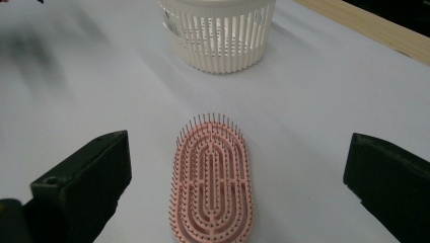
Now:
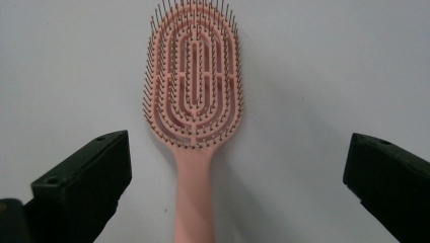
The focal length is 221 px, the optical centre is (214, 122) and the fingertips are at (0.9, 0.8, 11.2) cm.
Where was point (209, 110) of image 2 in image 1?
[225, 215]
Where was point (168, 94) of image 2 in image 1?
[190, 200]
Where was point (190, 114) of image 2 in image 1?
[208, 220]
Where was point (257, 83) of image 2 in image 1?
[265, 185]
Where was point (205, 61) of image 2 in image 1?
[220, 169]
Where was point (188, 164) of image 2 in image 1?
out of view
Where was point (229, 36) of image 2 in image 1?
[239, 147]
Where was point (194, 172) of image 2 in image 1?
out of view
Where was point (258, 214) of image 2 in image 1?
out of view
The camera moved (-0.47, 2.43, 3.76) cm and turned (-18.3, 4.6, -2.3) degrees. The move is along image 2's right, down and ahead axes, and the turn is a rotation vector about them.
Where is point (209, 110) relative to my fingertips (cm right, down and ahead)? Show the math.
Same point in image 1: (225, 215)
Lens distortion: small
Corrected for the turn = (225, 215) rotated by (18.3, -4.6, 2.3) degrees = (205, 139)
Shift in y = 139 − 110 = 29 px
Pixels from centre = 139 − 122 = 17 px
Depth = (focal length × move down − pixels from centre × move ahead) / shift = (221 × 2.43 − 17 × 3.76) / 29 = (537.03 − 63.92) / 29 = 473.11 / 29 = 16.3 cm
Right of the camera = (x − centre x) × depth / focal length = (209 − 214) × 16.3 / 221 = -0.4 cm
Down from the camera = (y − centre y) × depth / focal length = (110 − 122) × 16.3 / 221 = -0.9 cm
From the fingertips = (right, down, depth) − fingertips = (-0.4, -0.9, 16.3) − (0.9, 0.8, 11.2) = (-1.3, -1.7, 5.1) cm
If I closed now, would that point be between the fingertips? no
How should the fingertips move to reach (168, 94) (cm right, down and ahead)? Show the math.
Same point in image 1: (190, 200)
Lens distortion: small
Corrected for the turn = (190, 200) rotated by (18.3, -4.6, 2.3) degrees = (172, 126)
Shift in y = 126 − 94 = 32 px
Pixels from centre = 126 − 122 = 4 px
Depth = (focal length × move down − pixels from centre × move ahead) / shift = (221 × 2.43 − 4 × 3.76) / 32 = (537.03 − 15.04) / 32 = 521.99 / 32 = 16.3 cm
Right of the camera = (x − centre x) × depth / focal length = (168 − 214) × 16.3 / 221 = -3.4 cm
Down from the camera = (y − centre y) × depth / focal length = (94 − 122) × 16.3 / 221 = -2.1 cm
From the fingertips = (right, down, depth) − fingertips = (-3.4, -2.1, 16.3) − (0.9, 0.8, 11.2) = (-4.3, -2.9, 5.1) cm
If I closed now, would that point be between the fingertips? no
